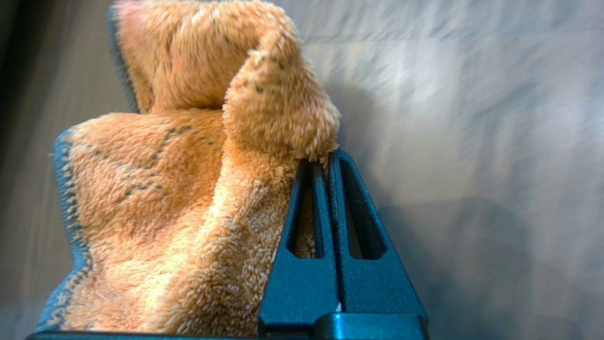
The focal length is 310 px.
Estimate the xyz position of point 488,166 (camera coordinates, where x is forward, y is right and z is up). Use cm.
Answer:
(10.5, 6.3, 0.1)

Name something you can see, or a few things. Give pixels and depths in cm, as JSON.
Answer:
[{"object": "cloth", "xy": [184, 190], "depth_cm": 16.7}]

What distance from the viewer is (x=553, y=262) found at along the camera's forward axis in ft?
0.315

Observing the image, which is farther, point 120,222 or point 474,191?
point 120,222

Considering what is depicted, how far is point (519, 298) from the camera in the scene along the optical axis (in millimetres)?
101

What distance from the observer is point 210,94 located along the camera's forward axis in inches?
6.57

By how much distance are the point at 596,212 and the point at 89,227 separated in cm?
21.7

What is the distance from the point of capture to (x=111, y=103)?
228 millimetres

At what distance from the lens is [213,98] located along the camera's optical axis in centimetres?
16.8

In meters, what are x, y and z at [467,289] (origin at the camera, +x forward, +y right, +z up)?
(0.109, 0.058, -0.042)

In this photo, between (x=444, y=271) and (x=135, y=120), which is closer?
(x=444, y=271)

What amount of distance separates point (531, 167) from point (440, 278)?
0.160 feet

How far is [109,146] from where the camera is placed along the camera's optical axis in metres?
0.168

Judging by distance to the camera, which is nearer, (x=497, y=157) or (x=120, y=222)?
(x=497, y=157)

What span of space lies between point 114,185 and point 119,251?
0.116ft

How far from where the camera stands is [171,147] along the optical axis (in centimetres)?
16.8

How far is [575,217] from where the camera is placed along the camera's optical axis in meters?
0.093

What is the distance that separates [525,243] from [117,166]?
0.611 feet
